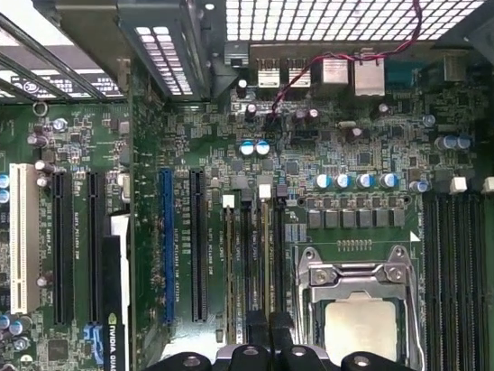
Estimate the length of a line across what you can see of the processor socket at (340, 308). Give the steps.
Actual size: about 7.4 cm
Opposite edges: (295, 309), (417, 308)
Size in pixels = sqrt((417 - 295)^2 + (309 - 308)^2) = 122 px
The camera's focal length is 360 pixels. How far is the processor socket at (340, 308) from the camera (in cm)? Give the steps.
Depth = focal length * actual size / size in pixels = 360 * 7.4 / 122 = 21.8 cm
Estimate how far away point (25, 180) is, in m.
0.202
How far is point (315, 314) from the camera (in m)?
0.215
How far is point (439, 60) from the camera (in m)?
0.206
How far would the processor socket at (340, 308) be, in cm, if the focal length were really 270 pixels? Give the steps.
Depth = focal length * actual size / size in pixels = 270 * 7.4 / 122 = 16.4 cm
